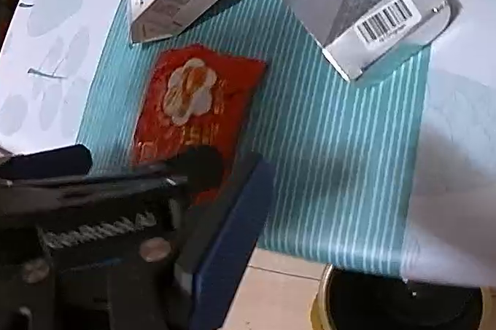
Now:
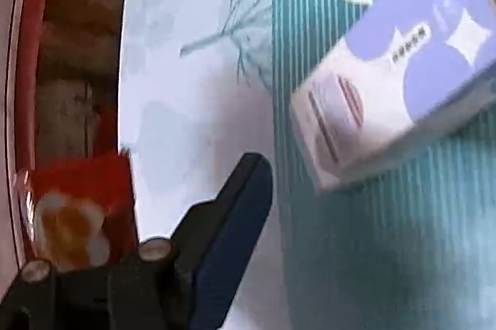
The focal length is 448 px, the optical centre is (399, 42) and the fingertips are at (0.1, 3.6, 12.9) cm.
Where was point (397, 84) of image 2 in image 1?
out of view
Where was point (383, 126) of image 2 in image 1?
out of view
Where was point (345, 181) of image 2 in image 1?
[145, 23]
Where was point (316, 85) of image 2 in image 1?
out of view
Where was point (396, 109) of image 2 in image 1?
out of view
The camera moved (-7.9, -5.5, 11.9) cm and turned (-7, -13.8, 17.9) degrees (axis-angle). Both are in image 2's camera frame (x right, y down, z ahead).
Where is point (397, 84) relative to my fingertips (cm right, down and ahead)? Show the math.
Same point in image 1: out of view, so can't triangulate
Depth by eye ≈ 11.4 cm
Right of the camera = (x - centre x) · depth / focal length = (397 - 399) · 11.4 / 448 = -0.1 cm
Down from the camera = (y - centre y) · depth / focal length = (84 - 42) · 11.4 / 448 = 1.1 cm
Offset = (right, down, depth) - fingertips = (-0.1, 1.1, 11.4) - (0.1, 3.6, 12.9) = (-0.2, -2.5, -1.5) cm
Is that point where the fingertips would close? no
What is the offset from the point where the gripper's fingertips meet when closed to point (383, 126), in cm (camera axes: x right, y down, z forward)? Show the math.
Same point in image 1: out of view, so can't triangulate
Depth by eye ≈ 11.9 cm
Right of the camera = (x - centre x) · depth / focal length = (383 - 399) · 11.9 / 448 = -0.4 cm
Down from the camera = (y - centre y) · depth / focal length = (126 - 42) · 11.9 / 448 = 2.2 cm
Offset = (right, down, depth) - fingertips = (-0.4, 2.2, 11.9) - (0.1, 3.6, 12.9) = (-0.5, -1.4, -1.0) cm
Is that point where the fingertips would close? maybe
